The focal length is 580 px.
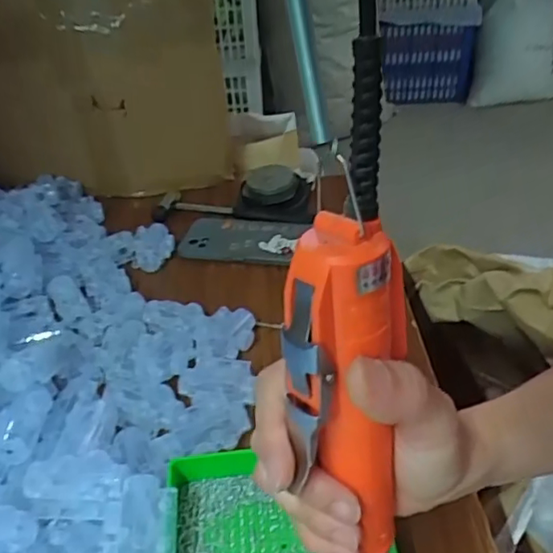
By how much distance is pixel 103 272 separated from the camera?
2.062 ft

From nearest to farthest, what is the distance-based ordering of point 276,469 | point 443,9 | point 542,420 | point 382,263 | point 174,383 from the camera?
point 382,263, point 276,469, point 542,420, point 174,383, point 443,9

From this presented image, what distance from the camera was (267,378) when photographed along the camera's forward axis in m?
0.245

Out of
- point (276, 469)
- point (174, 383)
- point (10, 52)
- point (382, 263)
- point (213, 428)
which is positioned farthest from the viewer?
point (10, 52)

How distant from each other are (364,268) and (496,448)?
144 millimetres

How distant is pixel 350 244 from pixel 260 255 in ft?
1.530

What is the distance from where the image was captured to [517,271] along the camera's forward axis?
673mm

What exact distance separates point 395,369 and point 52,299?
0.483 metres

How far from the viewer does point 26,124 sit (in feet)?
2.506

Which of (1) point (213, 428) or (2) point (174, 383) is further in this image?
(2) point (174, 383)

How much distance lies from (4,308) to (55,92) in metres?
0.289

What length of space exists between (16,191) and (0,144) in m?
0.130

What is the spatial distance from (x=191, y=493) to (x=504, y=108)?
2.266 meters

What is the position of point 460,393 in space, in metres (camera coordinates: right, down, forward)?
(0.372, 0.237, 1.166)

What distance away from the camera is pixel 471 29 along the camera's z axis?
6.987 ft

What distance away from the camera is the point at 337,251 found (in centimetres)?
19.6

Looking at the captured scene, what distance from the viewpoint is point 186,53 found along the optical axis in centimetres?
66.8

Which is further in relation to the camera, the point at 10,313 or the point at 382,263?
the point at 10,313

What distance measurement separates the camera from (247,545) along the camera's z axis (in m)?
0.394

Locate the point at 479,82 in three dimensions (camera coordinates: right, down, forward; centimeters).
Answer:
(79.4, -76.0, 225.4)

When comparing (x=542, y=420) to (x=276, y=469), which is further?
(x=542, y=420)

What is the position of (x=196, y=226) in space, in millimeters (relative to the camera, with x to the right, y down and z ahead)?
(-101, -63, 725)

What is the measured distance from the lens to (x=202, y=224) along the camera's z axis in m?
0.725
